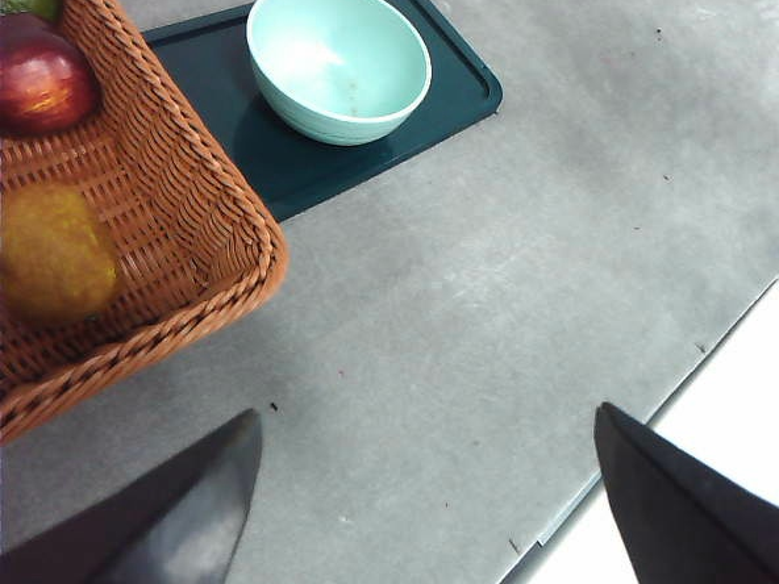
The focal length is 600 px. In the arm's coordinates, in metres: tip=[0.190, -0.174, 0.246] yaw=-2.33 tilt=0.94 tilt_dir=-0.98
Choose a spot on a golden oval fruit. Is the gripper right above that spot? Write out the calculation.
Golden oval fruit: at (51, 255)
Going straight down, the gripper lands at: (309, 557)
Gap right in the image: about -0.137 m
Gap up in the image: about 0.115 m
Image right, in the arm's axes = (cos(yaw), sin(yaw)) = (cos(-2.33), sin(-2.33)) = (-0.688, -0.725)
Image up, in the arm's axes = (-sin(yaw), cos(yaw)) = (0.725, -0.688)
Move = gap right * image right + gap up * image up = -0.137 * (-0.688, -0.725) + 0.115 * (0.725, -0.688) = (0.178, 0.020) m
New position = tip + move = (0.190, -0.174) + (0.178, 0.020) = (0.368, -0.154) m
Distance to move = sqrt(0.178^2 + 0.020^2) = 0.179 m
Lined up (within 0.02 m)? 0.179 >= 0.02, so no
